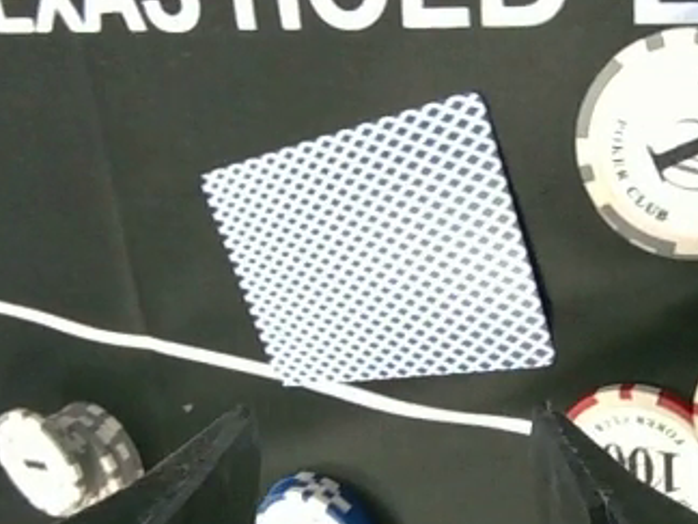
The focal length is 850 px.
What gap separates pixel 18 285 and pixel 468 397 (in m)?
0.173

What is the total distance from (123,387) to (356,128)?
14.0 cm

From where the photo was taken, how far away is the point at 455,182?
187 mm

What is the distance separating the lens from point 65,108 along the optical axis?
0.253m

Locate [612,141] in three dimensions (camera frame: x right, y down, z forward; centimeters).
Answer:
(4.8, -2.2, 15.2)

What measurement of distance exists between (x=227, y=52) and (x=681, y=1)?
10.9 centimetres

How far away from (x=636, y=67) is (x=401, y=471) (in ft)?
0.425

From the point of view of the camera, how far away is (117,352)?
28.3 cm

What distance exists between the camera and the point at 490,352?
0.651 feet

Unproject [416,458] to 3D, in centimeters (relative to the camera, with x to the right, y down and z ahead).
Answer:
(1.8, 5.3, 22.5)

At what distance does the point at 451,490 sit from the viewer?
0.222 metres

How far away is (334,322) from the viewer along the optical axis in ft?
0.732

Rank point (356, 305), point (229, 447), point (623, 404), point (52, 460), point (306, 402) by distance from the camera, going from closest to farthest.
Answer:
point (229, 447) < point (623, 404) < point (356, 305) < point (306, 402) < point (52, 460)

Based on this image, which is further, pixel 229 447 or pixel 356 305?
pixel 356 305

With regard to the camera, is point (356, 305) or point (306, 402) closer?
point (356, 305)

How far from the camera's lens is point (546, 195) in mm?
177

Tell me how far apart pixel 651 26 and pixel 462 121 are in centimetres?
4.4

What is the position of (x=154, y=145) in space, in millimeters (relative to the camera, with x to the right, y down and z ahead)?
(-52, -31, 238)

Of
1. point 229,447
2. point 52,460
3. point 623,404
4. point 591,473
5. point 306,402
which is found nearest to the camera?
point 591,473

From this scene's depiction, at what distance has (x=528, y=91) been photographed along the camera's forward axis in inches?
6.69

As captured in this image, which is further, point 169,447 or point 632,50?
point 169,447

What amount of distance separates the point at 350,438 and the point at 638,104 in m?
0.129

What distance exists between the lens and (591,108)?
15.2 cm
